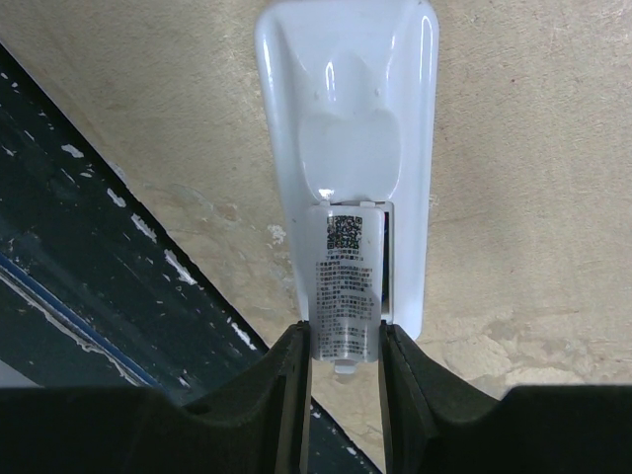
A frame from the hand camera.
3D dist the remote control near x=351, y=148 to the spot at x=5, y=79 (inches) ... 4.3
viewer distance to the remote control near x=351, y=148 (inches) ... 4.7
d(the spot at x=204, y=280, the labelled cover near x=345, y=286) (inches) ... 2.9
